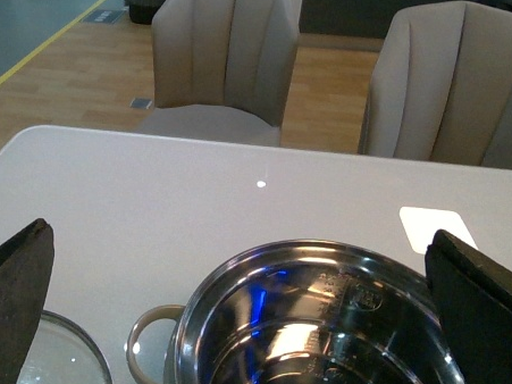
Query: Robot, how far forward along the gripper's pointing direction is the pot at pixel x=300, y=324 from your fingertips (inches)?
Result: about 7.5 inches
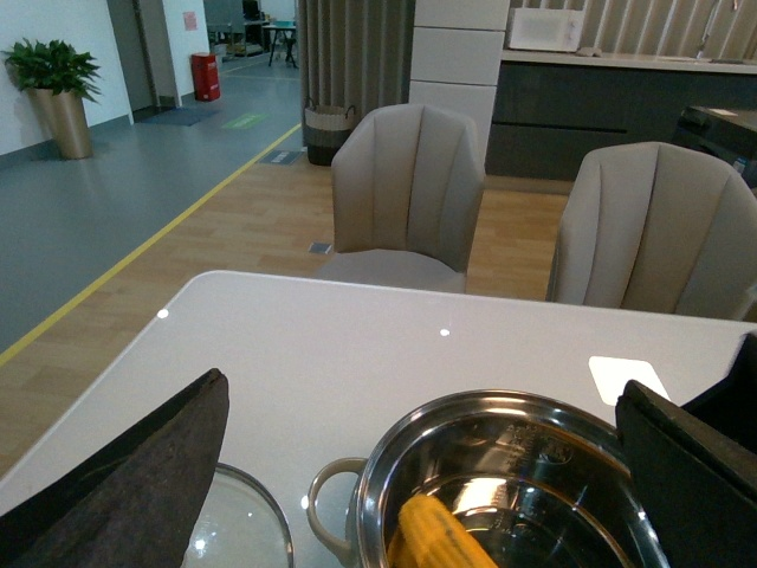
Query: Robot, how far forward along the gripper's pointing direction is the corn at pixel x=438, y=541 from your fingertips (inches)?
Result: about 3.1 inches
